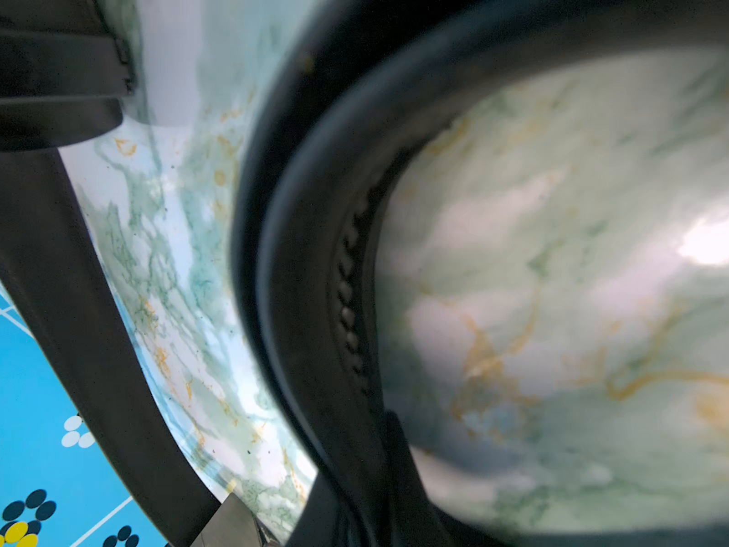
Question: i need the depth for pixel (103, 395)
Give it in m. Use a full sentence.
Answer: From where the picture was taken, pixel (103, 395) is about 0.172 m away.

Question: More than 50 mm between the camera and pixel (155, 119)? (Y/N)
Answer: Y.

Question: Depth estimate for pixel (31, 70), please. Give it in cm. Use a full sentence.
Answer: The camera sees pixel (31, 70) at a depth of 6.7 cm.

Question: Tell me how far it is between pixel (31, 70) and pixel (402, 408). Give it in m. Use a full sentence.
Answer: Pixel (31, 70) and pixel (402, 408) are 0.121 m apart.

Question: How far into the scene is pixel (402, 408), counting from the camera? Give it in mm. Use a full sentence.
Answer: Pixel (402, 408) is at a depth of 90 mm.

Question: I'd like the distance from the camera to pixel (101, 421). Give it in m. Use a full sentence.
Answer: The estimated depth of pixel (101, 421) from the camera is 0.176 m.

